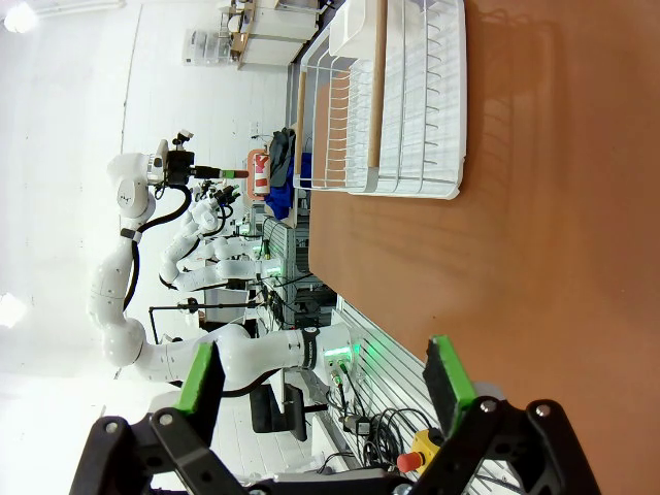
Which is further into the scene, the spot at <406, 200> or the spot at <344, 415>?
The spot at <344, 415>
Does the camera see the spot at <454, 78> from a shorter distance than the spot at <300, 451>?
Yep
Let me know the depth of the spot at <119, 116>.
Approx. 3297 mm
